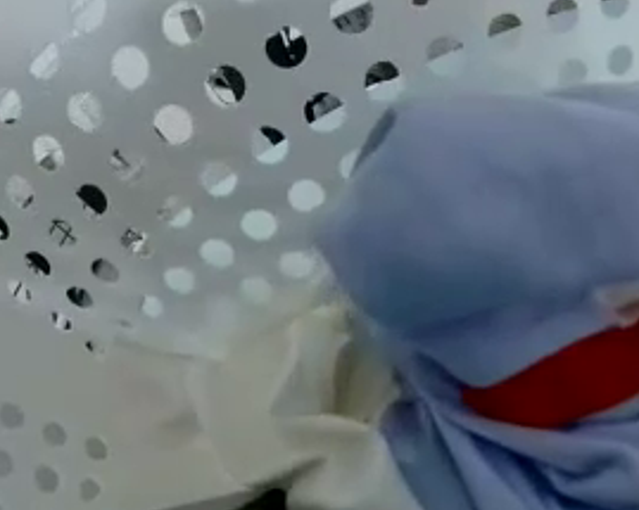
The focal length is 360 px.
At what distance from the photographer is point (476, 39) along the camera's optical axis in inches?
3.09

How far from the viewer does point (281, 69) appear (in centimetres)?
9.0

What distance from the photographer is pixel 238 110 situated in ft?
0.318

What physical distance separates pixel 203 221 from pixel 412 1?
80 mm

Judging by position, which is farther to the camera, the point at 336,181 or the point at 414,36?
the point at 336,181

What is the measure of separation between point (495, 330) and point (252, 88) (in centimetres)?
8.6

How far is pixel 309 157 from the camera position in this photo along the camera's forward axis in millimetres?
102

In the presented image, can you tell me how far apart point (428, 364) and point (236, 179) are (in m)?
0.073

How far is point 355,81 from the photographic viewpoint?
89mm

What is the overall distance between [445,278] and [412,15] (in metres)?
0.064

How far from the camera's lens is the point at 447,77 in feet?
0.277

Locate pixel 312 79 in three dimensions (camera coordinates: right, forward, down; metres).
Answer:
(-0.004, 0.090, -0.042)

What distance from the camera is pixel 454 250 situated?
0.296ft

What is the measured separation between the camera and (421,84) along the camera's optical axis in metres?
0.087

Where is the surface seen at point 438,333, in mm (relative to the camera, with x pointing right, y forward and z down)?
(30, 91, 21)
